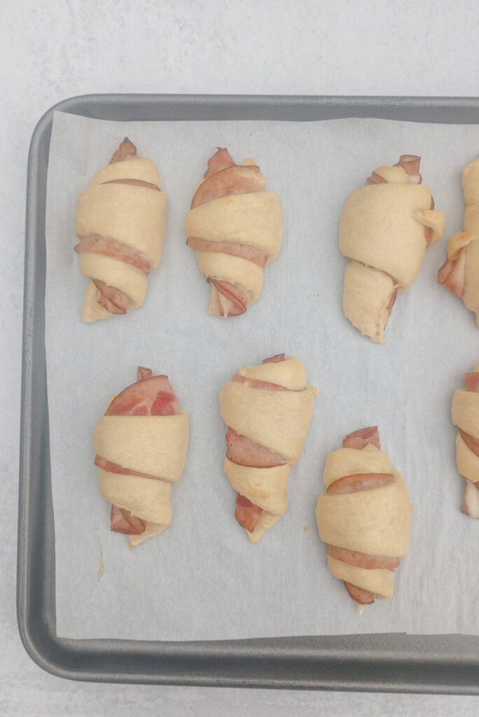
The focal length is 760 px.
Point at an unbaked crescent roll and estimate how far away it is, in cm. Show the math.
Location: (385, 242)
Edges: (362, 332), (408, 155)
Size in pixels = sqrt((408 - 362)^2 + (332 - 155)^2) = 183 px
Actual size: about 10.0 cm
Distance = focal length * actual size / size in pixels = 760 * 10.0 / 183 = 41.5 cm
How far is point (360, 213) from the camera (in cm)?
41.5
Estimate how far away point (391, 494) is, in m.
0.39
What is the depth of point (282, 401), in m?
0.40
